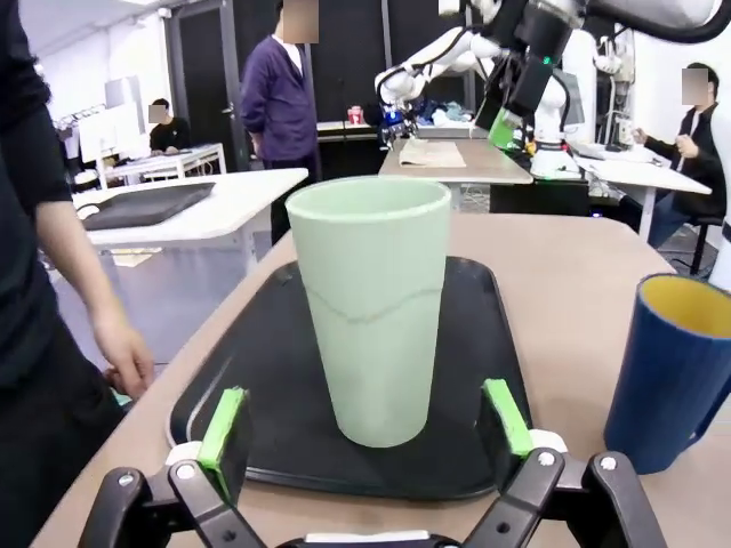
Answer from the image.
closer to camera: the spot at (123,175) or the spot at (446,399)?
the spot at (446,399)
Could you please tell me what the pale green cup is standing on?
A black tray.
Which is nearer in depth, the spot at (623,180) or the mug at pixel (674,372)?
the mug at pixel (674,372)
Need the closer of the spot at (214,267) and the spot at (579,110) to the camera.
the spot at (579,110)
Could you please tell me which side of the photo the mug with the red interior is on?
The right, but its interior is yellow.
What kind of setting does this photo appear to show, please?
An indoor robotics lab or workspace.
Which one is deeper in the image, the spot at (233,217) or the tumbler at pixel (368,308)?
the spot at (233,217)
